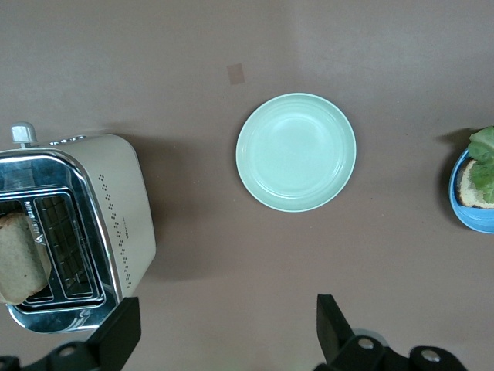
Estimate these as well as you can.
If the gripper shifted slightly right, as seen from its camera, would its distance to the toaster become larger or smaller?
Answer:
larger
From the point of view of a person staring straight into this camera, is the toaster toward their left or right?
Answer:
right
